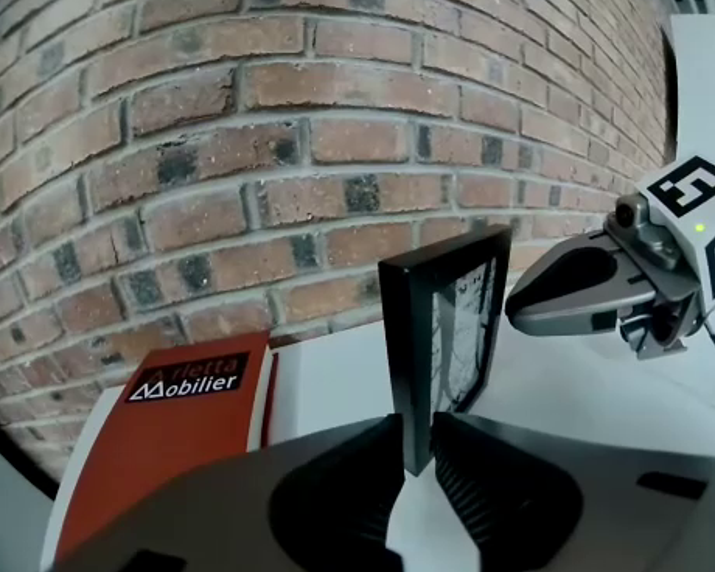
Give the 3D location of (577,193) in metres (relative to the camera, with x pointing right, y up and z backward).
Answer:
(0.453, 0.208, -0.342)

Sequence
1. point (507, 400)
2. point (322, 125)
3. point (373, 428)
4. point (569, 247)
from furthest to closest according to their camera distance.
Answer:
point (322, 125) → point (507, 400) → point (569, 247) → point (373, 428)

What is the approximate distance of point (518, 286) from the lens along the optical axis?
160mm

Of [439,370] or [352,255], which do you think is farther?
[352,255]

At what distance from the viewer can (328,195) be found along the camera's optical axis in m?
0.25

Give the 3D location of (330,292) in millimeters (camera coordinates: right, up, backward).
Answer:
(-34, -9, -296)

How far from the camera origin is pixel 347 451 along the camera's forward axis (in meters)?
0.07

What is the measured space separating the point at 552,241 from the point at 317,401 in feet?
1.66

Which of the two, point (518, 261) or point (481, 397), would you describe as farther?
point (518, 261)

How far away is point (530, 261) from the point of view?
0.37 metres

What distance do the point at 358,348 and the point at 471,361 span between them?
0.499 ft

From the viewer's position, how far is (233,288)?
26.3 centimetres

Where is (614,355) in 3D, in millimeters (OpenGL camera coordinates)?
(311, -87, -174)

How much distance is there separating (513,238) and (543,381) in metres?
0.26

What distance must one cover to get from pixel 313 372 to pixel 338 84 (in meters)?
0.31

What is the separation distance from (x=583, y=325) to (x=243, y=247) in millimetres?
315

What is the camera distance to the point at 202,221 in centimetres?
23.0

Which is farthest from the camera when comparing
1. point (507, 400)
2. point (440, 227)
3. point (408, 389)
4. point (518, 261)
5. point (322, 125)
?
point (518, 261)

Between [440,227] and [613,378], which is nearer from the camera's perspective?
[613,378]

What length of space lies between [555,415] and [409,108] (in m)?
0.36

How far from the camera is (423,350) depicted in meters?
0.11

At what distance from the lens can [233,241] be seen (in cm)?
24.6

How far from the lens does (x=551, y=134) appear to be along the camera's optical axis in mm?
277
